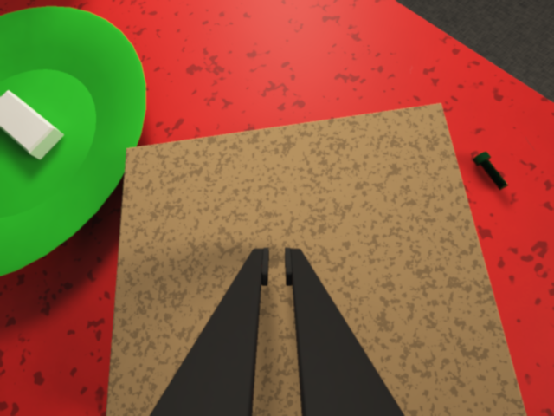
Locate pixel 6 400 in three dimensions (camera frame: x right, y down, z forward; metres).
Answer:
(-0.139, 0.099, 0.179)

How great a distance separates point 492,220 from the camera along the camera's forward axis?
17.4 centimetres

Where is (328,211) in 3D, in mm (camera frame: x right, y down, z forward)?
(22, 2, 150)

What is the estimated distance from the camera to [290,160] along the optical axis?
0.16 meters

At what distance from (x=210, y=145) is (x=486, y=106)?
0.501ft

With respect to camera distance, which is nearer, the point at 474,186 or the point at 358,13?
the point at 474,186

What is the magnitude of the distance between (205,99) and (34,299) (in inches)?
6.01

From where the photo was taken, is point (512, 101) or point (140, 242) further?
point (512, 101)

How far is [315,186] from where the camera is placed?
0.506 ft

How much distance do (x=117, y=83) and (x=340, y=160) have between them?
0.509 feet

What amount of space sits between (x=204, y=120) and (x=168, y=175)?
0.06 m

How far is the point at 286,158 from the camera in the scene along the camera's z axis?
0.16m

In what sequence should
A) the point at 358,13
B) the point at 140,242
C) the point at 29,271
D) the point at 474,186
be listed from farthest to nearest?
the point at 358,13 > the point at 29,271 > the point at 474,186 > the point at 140,242

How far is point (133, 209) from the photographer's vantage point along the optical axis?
164 mm

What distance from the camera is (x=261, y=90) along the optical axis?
0.22 metres

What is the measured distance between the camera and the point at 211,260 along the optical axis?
15.0cm

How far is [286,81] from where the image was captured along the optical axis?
0.716 ft
